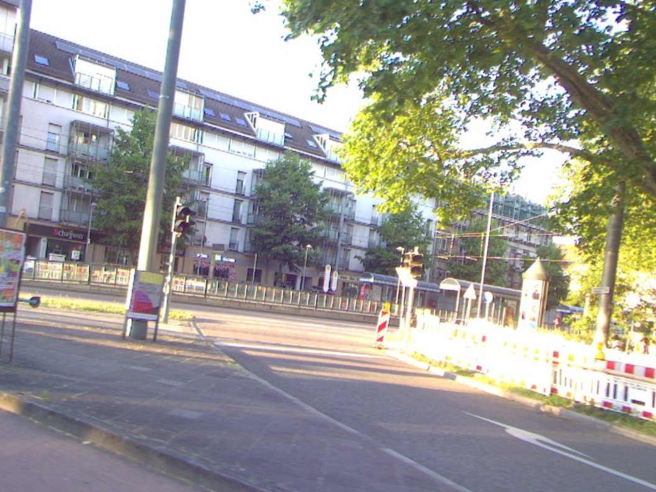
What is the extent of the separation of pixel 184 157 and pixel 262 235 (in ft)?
34.6

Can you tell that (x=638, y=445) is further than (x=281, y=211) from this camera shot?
No

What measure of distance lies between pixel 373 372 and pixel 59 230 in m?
44.3

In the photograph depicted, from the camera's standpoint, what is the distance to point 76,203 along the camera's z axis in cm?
5187

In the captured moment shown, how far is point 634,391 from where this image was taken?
15090 millimetres

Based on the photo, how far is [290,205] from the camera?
2580 inches

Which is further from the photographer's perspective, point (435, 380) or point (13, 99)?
point (435, 380)

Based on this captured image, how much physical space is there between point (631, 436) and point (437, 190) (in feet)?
47.9

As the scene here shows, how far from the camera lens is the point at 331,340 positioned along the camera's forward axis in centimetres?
2056

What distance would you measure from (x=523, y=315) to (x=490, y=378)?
26073 mm

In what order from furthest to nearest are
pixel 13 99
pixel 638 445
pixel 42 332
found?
pixel 42 332 > pixel 638 445 > pixel 13 99

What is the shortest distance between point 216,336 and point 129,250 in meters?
41.4

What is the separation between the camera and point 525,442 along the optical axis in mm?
7811

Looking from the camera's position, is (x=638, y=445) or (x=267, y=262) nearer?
(x=638, y=445)

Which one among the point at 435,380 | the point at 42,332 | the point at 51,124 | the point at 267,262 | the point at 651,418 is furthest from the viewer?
the point at 267,262

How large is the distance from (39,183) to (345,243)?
3241 centimetres

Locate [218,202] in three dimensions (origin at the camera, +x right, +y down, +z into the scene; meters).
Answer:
(-10.84, -4.10, 60.10)

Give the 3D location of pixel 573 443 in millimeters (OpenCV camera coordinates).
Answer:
(3343, 2607, 8397)

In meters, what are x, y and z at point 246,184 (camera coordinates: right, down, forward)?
(-8.28, -5.90, 62.19)

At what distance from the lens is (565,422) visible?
10.3 metres

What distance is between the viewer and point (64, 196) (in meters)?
51.0

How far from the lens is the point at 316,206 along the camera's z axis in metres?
60.4

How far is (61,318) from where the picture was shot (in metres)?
13.1
